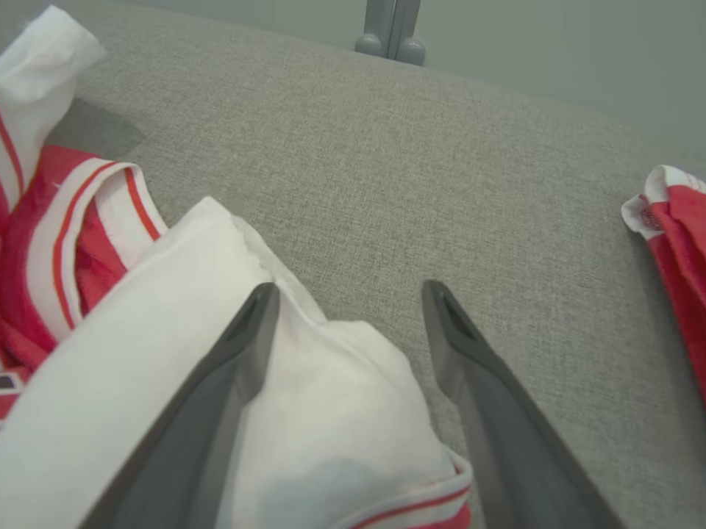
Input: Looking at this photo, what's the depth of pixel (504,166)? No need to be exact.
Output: Around 19 centimeters.
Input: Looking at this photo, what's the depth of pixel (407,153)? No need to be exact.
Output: Around 18 centimeters.
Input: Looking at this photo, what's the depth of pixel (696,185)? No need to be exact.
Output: Around 18 centimeters.
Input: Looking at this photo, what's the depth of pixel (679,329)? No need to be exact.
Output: Around 16 centimeters.
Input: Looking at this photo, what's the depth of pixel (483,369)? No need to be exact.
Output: Around 8 centimeters.
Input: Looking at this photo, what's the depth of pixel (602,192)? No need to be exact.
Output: Around 19 centimeters.
